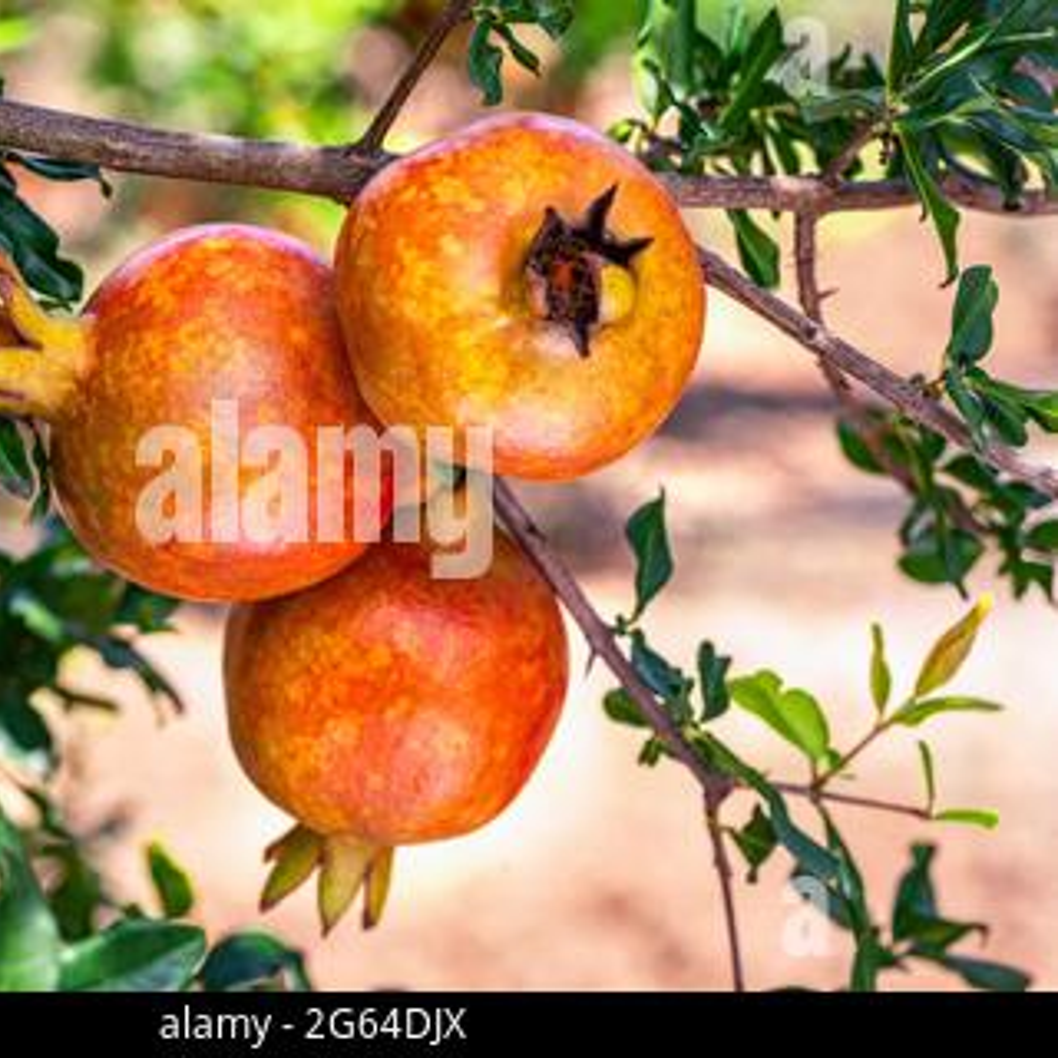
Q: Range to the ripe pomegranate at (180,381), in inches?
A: From where the picture was taken, the ripe pomegranate at (180,381) is about 31.0 inches away.
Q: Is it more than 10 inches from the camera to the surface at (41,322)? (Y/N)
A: Y
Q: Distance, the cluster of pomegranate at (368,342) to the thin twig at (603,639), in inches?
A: The real-world distance between the cluster of pomegranate at (368,342) and the thin twig at (603,639) is approximately 5.7 inches.
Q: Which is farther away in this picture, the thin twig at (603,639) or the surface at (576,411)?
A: Between the surface at (576,411) and the thin twig at (603,639), the one that lies farther from the camera is the thin twig at (603,639).
